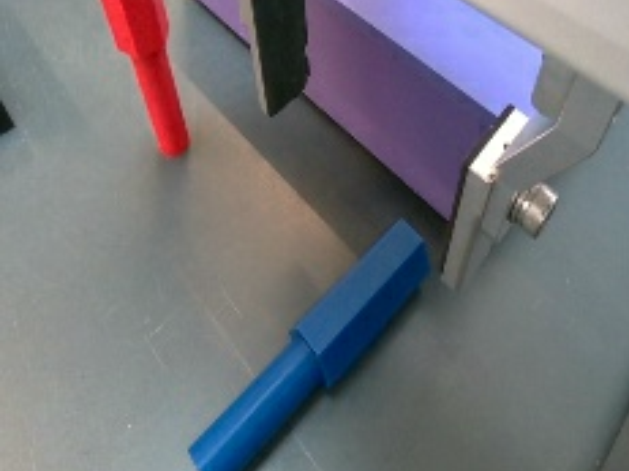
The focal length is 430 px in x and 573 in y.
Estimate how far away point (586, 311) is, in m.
0.17
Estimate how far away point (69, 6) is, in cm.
27.0
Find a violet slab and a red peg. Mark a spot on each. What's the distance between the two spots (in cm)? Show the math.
Violet slab: at (409, 74), depth ≈ 16.8 cm
Red peg: at (132, 31), depth ≈ 16.4 cm
Offset across the image ≈ 10.9 cm
Depth offset = 16.8 - 16.4 = 0.4 cm
Total distance = √(offset across the image² + depth offset²) = √(10.9² + 0.4²) = 10.9 cm
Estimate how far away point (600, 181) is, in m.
0.21
